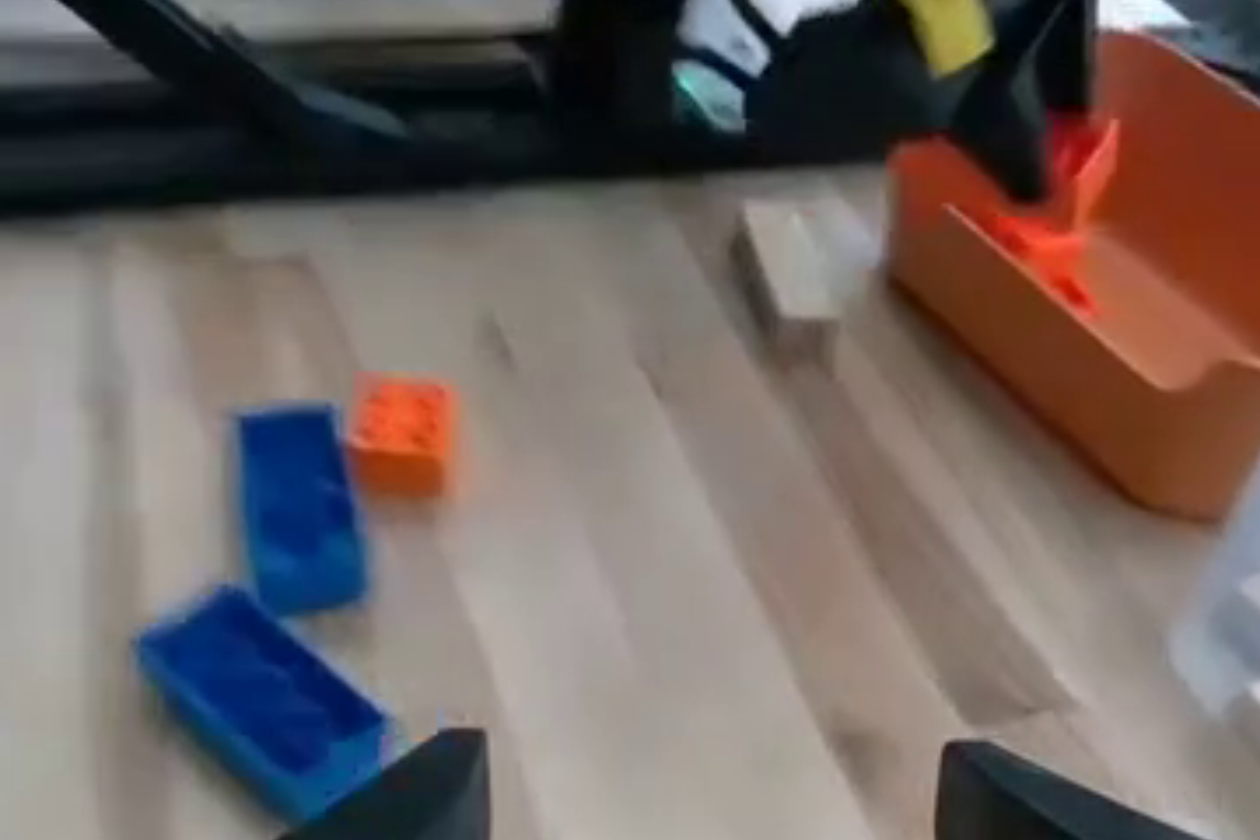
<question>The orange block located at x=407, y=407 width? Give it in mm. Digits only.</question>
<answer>31</answer>
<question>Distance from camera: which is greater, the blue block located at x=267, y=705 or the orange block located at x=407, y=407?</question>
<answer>orange block</answer>
